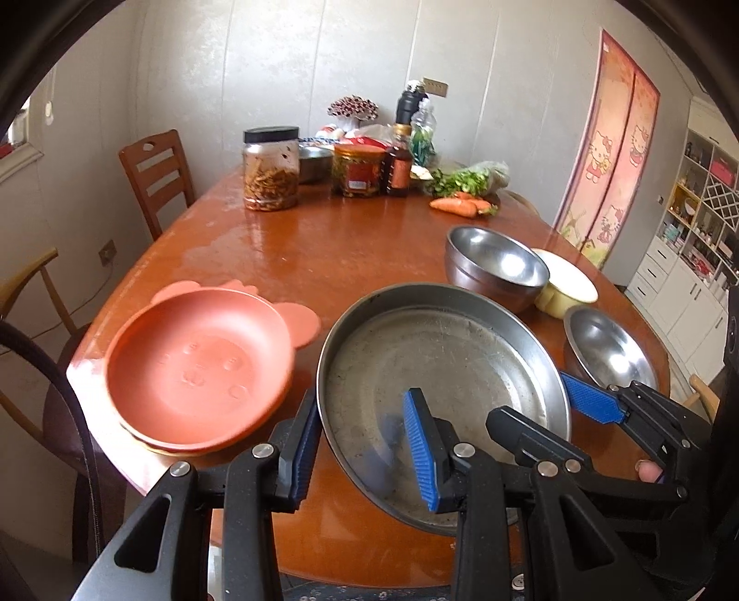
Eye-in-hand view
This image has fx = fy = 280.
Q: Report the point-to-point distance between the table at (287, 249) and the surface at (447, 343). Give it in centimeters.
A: 24.8 cm
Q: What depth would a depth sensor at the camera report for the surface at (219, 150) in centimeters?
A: 98.3 cm
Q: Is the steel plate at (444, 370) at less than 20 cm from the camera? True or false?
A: True
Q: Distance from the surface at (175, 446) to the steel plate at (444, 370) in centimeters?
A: 15.5 cm
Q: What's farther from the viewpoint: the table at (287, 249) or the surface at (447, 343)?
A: The table at (287, 249)
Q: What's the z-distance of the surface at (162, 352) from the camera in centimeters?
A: 18.3 cm
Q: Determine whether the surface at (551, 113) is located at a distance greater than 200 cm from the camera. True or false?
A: False
